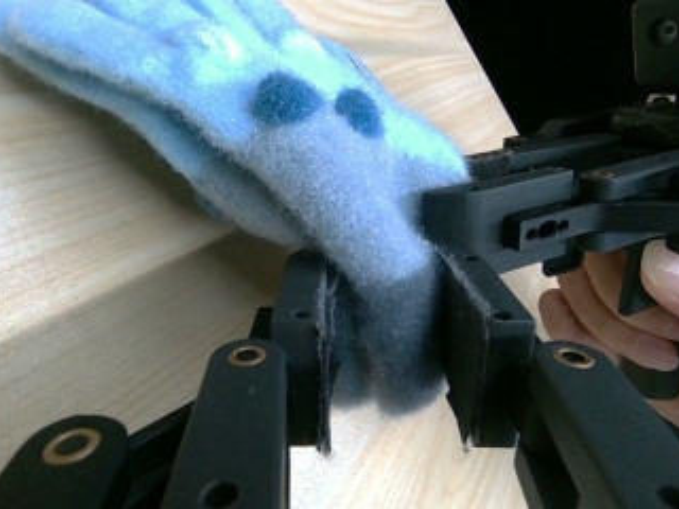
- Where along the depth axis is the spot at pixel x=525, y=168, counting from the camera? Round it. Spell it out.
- fifteen centimetres
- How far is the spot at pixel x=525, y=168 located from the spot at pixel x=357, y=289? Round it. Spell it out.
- nine centimetres
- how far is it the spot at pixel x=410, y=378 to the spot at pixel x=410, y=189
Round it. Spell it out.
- four centimetres
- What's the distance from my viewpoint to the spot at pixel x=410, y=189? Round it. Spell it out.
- ten centimetres
